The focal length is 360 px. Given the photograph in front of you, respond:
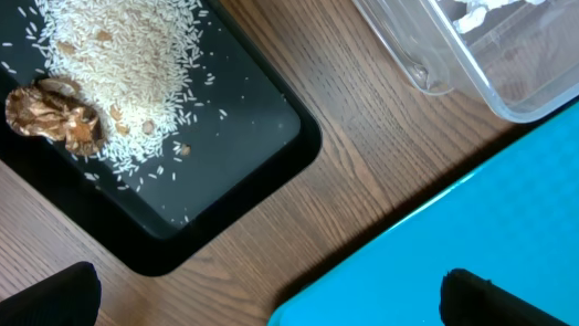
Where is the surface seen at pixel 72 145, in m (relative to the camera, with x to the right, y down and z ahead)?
(-0.165, -0.013, 0.263)

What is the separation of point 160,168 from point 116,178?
0.127ft

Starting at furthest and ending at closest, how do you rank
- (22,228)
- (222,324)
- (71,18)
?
(222,324), (22,228), (71,18)

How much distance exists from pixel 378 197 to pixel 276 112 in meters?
0.120

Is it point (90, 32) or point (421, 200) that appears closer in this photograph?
point (90, 32)

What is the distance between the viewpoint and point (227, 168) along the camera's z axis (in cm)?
29.8

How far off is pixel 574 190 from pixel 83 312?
0.399 metres

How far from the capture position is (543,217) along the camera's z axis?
1.130 feet

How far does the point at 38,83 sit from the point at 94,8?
0.071m

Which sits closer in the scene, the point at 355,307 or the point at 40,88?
the point at 40,88

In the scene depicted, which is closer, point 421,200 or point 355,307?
point 421,200

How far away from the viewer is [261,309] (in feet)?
1.168

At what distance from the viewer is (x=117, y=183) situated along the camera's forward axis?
0.964ft

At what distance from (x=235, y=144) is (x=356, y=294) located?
0.192m

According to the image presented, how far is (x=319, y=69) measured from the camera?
0.278m

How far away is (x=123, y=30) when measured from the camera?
0.250 m

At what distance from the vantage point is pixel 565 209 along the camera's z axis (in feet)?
1.127

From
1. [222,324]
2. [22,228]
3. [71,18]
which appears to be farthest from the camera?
[222,324]

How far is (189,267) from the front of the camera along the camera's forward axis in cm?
33.2

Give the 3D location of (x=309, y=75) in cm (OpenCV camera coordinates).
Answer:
(1.5, -6.8, 27.9)

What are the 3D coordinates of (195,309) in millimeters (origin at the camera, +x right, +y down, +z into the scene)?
(-93, 144, 349)

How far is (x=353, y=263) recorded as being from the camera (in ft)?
1.121

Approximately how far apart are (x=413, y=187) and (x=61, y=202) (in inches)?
11.54
